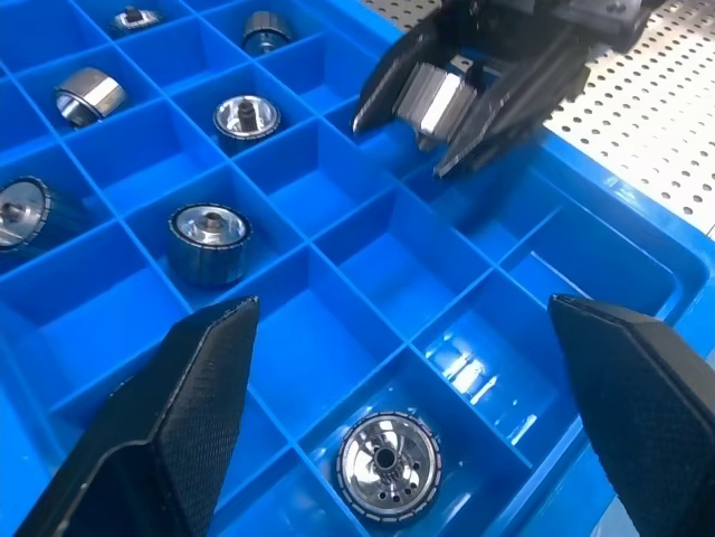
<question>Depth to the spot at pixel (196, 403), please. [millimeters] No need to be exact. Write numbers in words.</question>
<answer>sixty-eight millimetres</answer>
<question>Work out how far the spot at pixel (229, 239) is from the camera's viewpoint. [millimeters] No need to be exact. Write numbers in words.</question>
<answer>one hundred eighty-six millimetres</answer>
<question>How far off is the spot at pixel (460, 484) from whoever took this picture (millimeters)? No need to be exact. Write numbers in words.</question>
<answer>one hundred sixty-one millimetres</answer>
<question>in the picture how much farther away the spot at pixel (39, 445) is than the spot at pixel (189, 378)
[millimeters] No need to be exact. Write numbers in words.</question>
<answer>fifty millimetres</answer>
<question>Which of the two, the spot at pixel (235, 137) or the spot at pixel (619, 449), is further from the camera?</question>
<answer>the spot at pixel (235, 137)</answer>
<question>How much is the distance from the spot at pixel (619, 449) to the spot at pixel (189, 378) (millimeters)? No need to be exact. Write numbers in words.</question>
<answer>seventy-three millimetres</answer>
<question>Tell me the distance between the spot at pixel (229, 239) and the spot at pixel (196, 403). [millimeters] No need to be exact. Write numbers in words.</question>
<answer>one hundred twenty-six millimetres</answer>
